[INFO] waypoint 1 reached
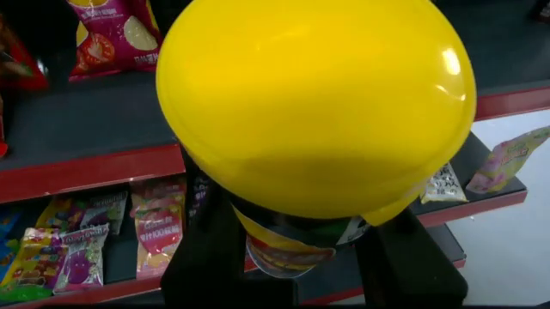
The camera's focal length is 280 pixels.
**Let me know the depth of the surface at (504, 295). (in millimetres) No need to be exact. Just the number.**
1086

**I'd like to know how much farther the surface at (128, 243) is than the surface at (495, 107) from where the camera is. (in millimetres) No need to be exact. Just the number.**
264

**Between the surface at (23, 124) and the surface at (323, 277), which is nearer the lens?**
surface at (23, 124)

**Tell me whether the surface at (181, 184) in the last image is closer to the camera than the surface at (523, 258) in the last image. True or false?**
True

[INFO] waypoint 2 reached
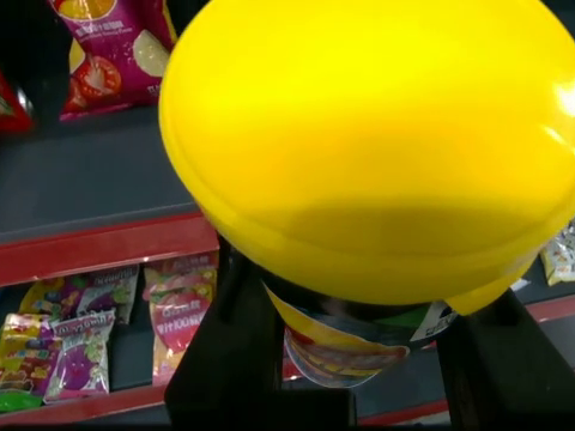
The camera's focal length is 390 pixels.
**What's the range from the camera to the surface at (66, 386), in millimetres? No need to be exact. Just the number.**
667

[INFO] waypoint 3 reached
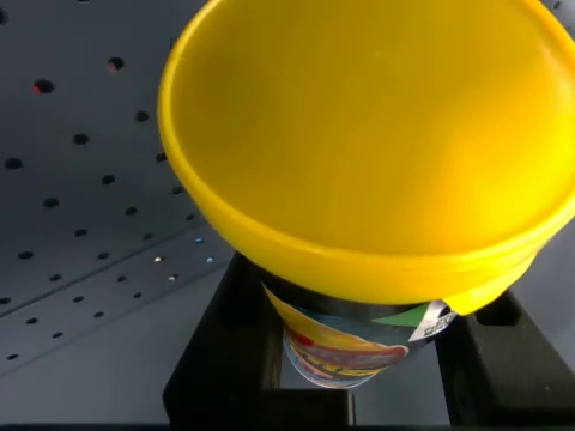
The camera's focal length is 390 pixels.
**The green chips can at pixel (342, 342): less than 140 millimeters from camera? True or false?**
True

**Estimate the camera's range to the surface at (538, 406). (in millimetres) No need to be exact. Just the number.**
59

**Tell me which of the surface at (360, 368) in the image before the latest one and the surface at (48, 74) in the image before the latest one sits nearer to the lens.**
surface at (360, 368) in the image before the latest one

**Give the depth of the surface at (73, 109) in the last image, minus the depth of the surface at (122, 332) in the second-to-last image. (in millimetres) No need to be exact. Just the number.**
-553

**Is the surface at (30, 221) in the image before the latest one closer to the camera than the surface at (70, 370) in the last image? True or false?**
False

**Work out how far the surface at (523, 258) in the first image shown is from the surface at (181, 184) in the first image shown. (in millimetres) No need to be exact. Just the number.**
1401

